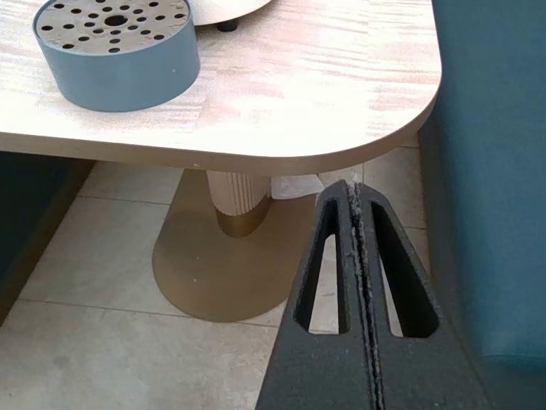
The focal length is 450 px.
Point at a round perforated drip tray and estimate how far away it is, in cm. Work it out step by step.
Location: (112, 17)
Edges: (36, 21), (188, 15)
Span in the image = sqrt((188 - 36)^2 + (21 - 15)^2) = 152 px
Physical span: about 11.9 cm
Distance from the camera = focal length * physical span / span in the image = 450 * 11.9 / 152 = 35.2 cm
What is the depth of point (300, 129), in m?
0.349
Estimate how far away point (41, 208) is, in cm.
105.6
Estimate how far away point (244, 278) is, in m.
1.110
